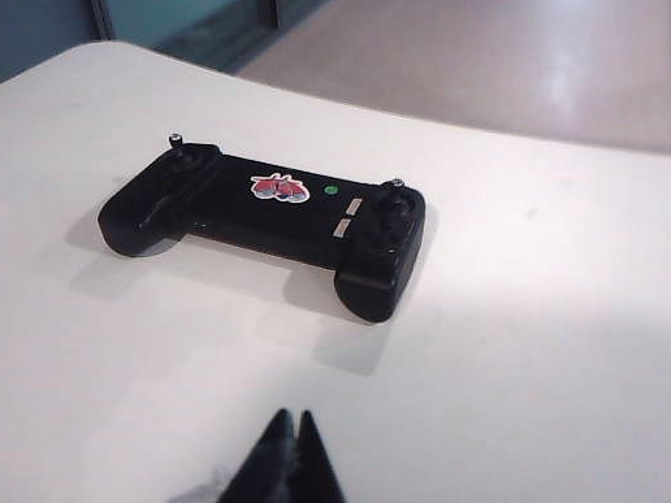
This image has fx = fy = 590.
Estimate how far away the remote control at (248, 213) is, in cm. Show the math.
True size ≈ 21.4 cm
Edges: (131, 182), (414, 258)
Size in pixels = √((414 − 131)² + (258 − 182)²) = 293 px
Distance = focal length × true size / size in pixels = 590 × 21.4 / 293 = 43.1 cm
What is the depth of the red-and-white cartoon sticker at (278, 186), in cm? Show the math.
True size ≈ 4.3 cm
Edges: (254, 183), (308, 191)
Size in pixels = √((308 − 254)² + (191 − 183)²) = 55 px
Distance = focal length × true size / size in pixels = 590 × 4.3 / 55 = 46.1 cm
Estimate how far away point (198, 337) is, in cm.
37.0
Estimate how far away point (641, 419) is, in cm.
32.5
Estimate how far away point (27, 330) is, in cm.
37.5
